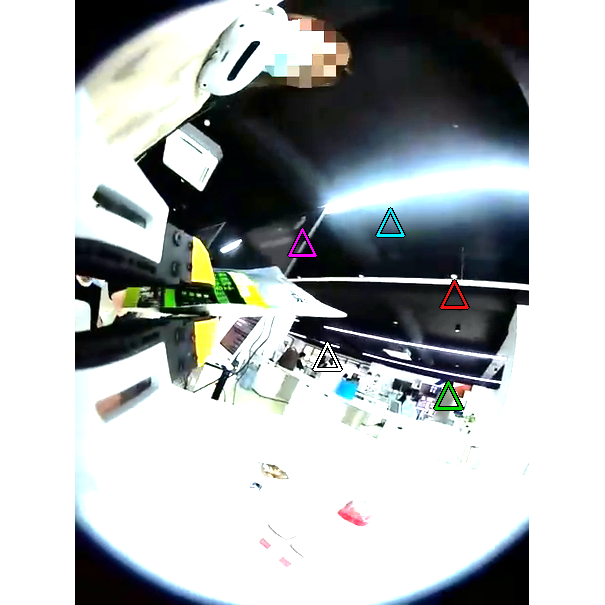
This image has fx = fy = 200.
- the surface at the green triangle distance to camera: 9.1 ft
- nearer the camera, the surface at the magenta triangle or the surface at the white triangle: the surface at the magenta triangle
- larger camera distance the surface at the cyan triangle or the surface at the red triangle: the surface at the red triangle
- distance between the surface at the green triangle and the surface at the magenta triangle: 13.4 ft
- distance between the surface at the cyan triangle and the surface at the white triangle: 13.2 ft
